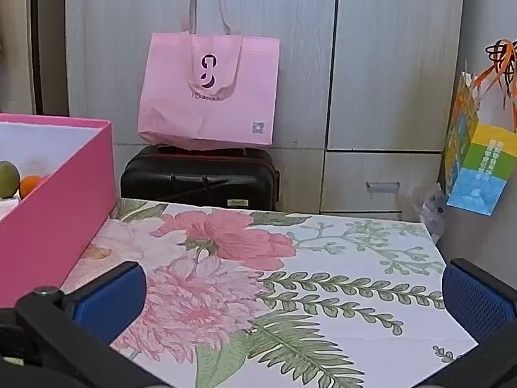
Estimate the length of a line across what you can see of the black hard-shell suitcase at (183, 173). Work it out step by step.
Actual size ≈ 35.6 cm
Opposite edges: (124, 169), (279, 181)
Apparent size = √((279 − 124)² + (181 − 169)²) = 155 px
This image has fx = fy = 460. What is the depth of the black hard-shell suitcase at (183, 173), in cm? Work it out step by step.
Depth = focal length × actual size ÷ apparent size = 460 × 35.6 ÷ 155 = 105.7 cm
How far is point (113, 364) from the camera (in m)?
0.061
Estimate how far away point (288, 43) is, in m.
1.122
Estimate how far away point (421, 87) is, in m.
1.197
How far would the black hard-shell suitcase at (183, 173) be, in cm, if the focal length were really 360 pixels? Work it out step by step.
Depth = focal length × actual size ÷ apparent size = 360 × 35.6 ÷ 155 = 82.7 cm
